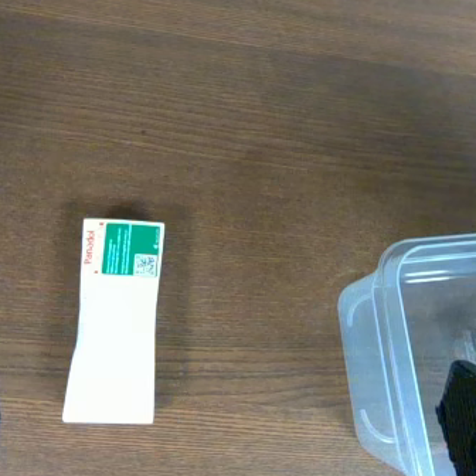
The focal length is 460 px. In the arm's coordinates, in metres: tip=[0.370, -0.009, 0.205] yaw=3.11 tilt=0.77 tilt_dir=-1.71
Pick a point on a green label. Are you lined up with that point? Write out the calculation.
Green label: at (132, 240)
Where the gripper would land if lowered straight down: (184, 376)
Offset right in the image: about -0.037 m
Offset up in the image: about 0.080 m
Image right, in the arm's axes = (cos(yaw), sin(yaw)) = (cos(3.11), sin(3.11)) = (-1.000, 0.032)
Image up, in the arm's axes = (-sin(yaw), cos(yaw)) = (-0.032, -1.000)
Move = offset right * image right + offset up * image up = -0.037 * (-1.000, 0.032) + 0.080 * (-0.032, -1.000) = (0.034, -0.081) m
Target = tip + move = (0.370, -0.009) + (0.034, -0.081) = (0.404, -0.090) m
Distance to move = sqrt(0.034^2 + (-0.081)^2) = 0.088 m
Lined up (within 0.02 m)? 0.088 >= 0.02, so no
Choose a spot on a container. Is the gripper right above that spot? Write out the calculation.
Container: at (454, 286)
Where the gripper would land if lowered straight down: (184, 376)
Offset right in the image: about 0.195 m
Offset up in the image: about 0.064 m
Image right, in the arm's axes = (cos(yaw), sin(yaw)) = (cos(3.11), sin(3.11)) = (-1.000, 0.032)
Image up, in the arm's axes = (-sin(yaw), cos(yaw)) = (-0.032, -1.000)
Move = offset right * image right + offset up * image up = 0.195 * (-1.000, 0.032) + 0.064 * (-0.032, -1.000) = (-0.197, -0.058) m
Target = tip + move = (0.370, -0.009) + (-0.197, -0.058) = (0.173, -0.067) m
Distance to move = sqrt((-0.197)^2 + (-0.058)^2) = 0.205 m
Lined up (within 0.02 m)? 0.205 >= 0.02, so no
